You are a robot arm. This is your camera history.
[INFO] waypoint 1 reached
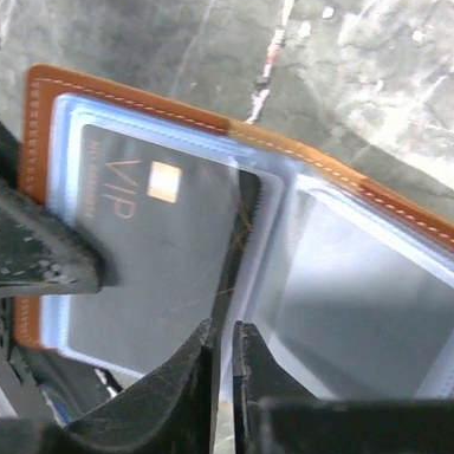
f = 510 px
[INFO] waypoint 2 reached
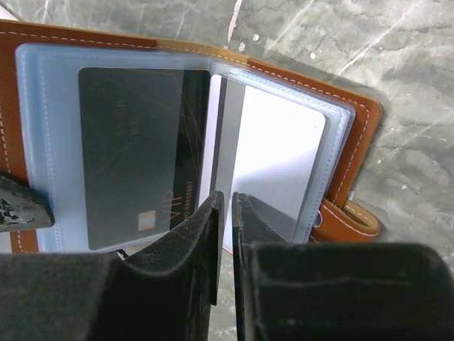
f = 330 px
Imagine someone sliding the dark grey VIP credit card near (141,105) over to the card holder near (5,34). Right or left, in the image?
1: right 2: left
2
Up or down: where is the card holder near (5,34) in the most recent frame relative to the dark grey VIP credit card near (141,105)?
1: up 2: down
1
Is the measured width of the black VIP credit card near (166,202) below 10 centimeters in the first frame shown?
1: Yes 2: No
1
